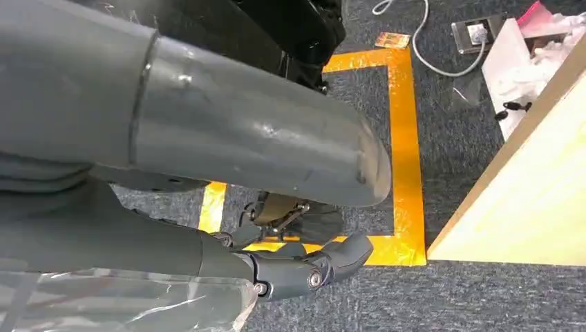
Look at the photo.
Give a pixel on the carpet, and its distance along the optical axis in centimetres. -> (442, 131), 75.1 cm
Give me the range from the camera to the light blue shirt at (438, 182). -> no light blue shirt visible
Give me the difference in range between the spot at (432, 161) and the spot at (556, 266), the first being farther. -> around 15.3 cm
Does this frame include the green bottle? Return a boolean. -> false
